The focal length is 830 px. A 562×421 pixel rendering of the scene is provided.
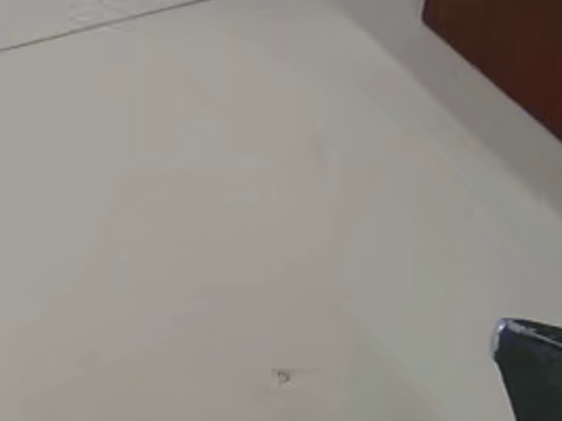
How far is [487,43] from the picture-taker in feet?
0.897

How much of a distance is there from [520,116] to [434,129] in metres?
0.026

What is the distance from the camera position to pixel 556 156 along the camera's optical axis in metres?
0.248

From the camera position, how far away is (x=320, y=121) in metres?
0.258

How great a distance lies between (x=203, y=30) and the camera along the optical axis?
0.297m

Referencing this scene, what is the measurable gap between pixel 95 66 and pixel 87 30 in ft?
0.081

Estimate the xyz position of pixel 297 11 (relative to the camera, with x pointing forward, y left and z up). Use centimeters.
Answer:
(30.7, -0.5, 7.1)

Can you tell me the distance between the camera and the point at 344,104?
0.265 metres

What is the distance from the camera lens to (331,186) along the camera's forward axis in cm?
23.5

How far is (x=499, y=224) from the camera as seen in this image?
225mm

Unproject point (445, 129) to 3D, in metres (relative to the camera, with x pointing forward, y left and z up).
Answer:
(0.256, -0.047, 0.023)

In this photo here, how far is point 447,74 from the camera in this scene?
27.7cm

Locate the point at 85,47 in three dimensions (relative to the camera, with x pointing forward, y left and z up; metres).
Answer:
(0.288, 0.069, 0.057)

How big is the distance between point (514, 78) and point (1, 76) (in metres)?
0.163

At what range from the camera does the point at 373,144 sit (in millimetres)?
250

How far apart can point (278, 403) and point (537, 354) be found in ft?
0.305
